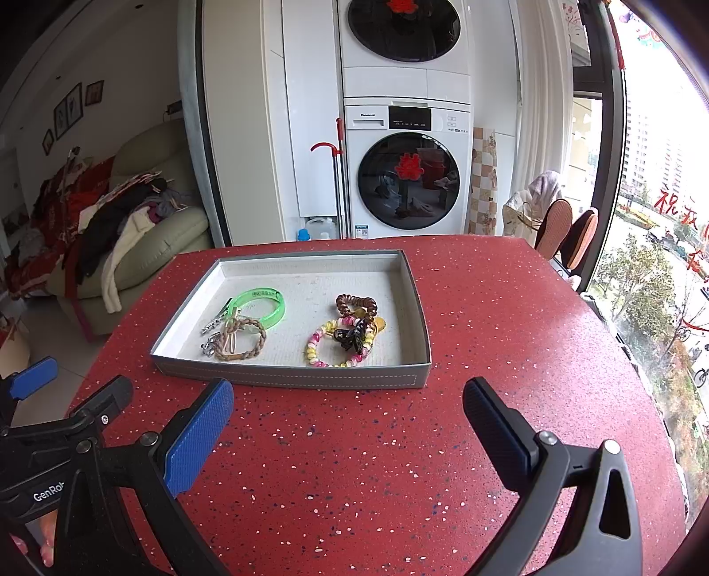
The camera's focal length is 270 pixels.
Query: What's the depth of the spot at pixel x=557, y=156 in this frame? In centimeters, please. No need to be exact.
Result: The spot at pixel x=557, y=156 has a depth from the camera of 76cm.
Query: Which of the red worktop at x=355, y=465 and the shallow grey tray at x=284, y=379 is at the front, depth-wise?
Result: Depth-wise, of the red worktop at x=355, y=465 and the shallow grey tray at x=284, y=379, the nearer is the red worktop.
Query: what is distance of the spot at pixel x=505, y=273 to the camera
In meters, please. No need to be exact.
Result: The camera is separated from the spot at pixel x=505, y=273 by 0.39m.
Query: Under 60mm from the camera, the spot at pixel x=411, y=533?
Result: No
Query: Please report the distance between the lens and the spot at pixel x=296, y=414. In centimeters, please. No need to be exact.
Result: The distance from the camera to the spot at pixel x=296, y=414 is 23cm.
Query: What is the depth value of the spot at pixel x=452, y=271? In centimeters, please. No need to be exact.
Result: The spot at pixel x=452, y=271 sits 40cm from the camera.
